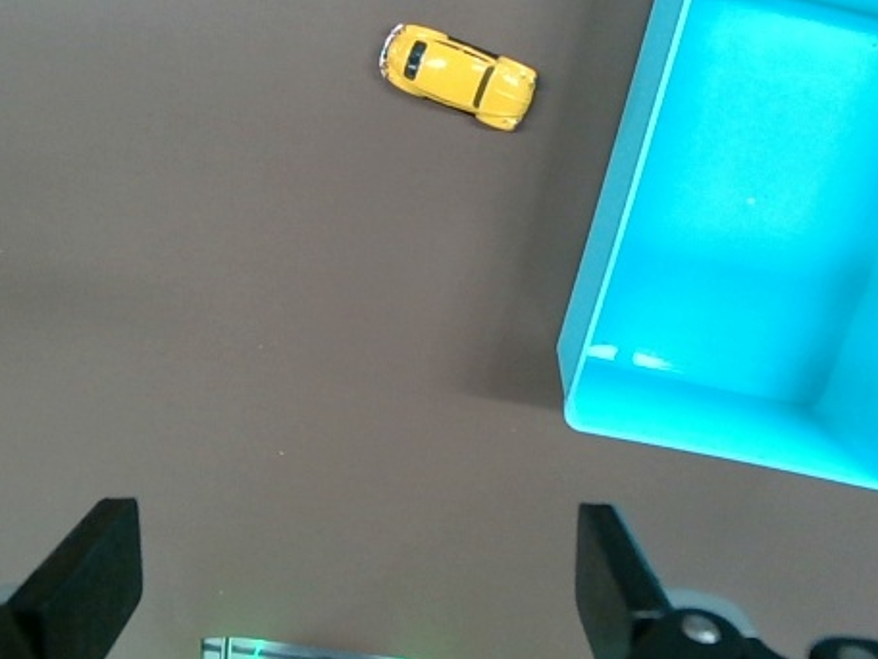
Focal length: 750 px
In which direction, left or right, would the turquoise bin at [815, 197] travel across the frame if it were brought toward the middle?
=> left
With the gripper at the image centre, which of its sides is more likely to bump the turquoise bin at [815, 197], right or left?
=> right
